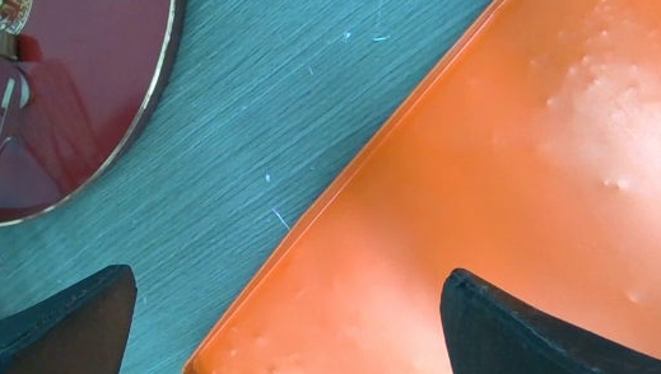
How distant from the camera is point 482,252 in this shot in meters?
0.283

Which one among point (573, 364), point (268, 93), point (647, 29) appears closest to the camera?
point (573, 364)

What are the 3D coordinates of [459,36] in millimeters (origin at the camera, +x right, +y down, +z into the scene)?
(63, -74, 279)

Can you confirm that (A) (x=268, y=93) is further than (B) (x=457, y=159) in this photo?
Yes

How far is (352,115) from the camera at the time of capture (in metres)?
0.295

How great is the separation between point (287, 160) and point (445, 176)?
85mm

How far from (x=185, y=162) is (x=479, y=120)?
166 millimetres

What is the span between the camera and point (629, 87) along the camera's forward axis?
0.261 meters

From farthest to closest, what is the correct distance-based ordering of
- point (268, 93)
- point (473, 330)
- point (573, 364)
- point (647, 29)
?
1. point (268, 93)
2. point (647, 29)
3. point (473, 330)
4. point (573, 364)

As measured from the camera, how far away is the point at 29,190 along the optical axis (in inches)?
13.67

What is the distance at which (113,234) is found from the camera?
0.338m

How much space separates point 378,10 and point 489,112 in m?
0.076

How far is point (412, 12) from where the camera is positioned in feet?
0.930

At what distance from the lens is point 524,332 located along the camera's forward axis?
98mm

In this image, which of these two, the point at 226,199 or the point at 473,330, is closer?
the point at 473,330

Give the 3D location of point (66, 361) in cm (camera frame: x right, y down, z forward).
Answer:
(-5.1, 3.4, 10.2)

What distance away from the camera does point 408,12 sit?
0.284m

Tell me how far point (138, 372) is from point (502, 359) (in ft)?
0.963

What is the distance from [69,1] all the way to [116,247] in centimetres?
15.3

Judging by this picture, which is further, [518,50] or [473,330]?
[518,50]

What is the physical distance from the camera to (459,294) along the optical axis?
5.35 inches

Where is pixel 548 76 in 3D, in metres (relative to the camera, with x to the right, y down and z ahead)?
(0.103, -0.052, 0.270)

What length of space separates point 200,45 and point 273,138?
6.9cm
